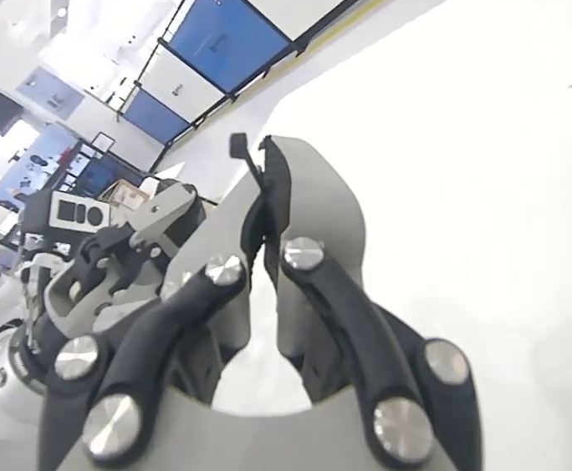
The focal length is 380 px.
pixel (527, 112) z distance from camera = 0.262 metres
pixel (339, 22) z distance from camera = 2.104 metres
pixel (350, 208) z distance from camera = 0.101 metres
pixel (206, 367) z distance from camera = 0.089 metres
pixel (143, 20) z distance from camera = 4.647 metres
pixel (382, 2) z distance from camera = 1.833 metres
